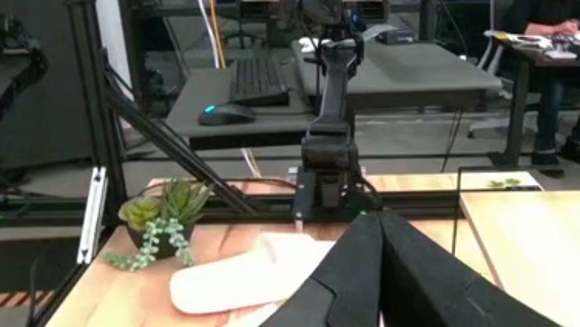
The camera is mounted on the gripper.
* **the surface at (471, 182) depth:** 941 mm
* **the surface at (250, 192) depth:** 957 mm
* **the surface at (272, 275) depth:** 709 mm
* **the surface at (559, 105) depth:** 2857 mm
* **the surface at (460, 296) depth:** 67 mm
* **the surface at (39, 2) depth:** 2481 mm
